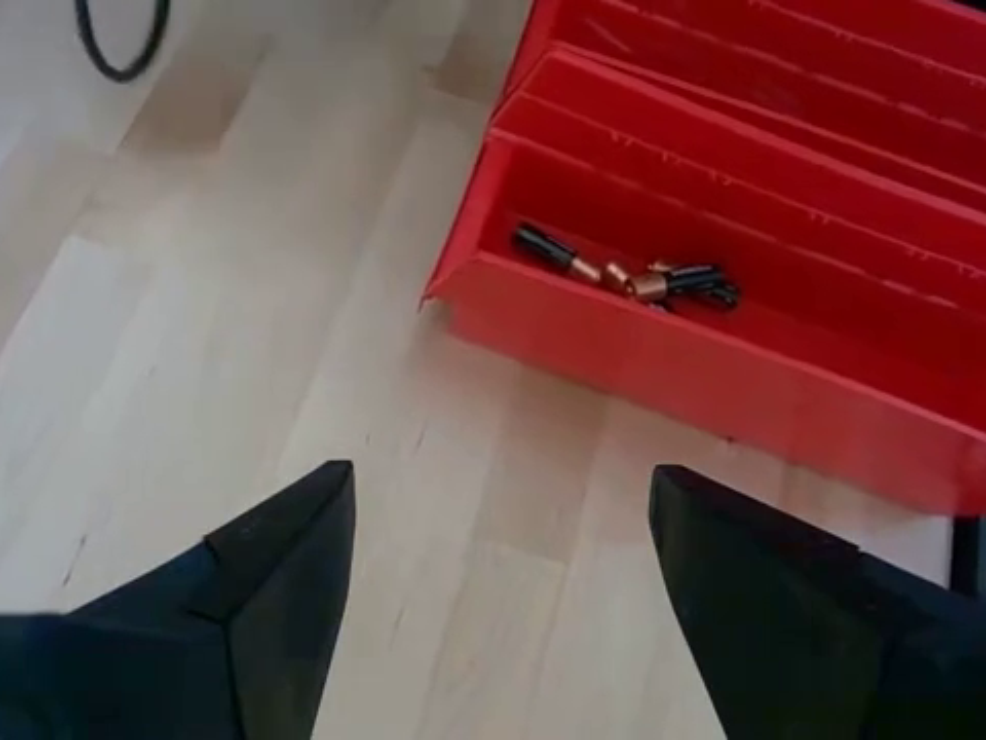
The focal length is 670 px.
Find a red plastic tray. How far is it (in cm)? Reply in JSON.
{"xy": [884, 366], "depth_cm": 35.4}
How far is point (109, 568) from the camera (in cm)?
28.5
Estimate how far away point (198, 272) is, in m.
0.33
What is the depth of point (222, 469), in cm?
30.3
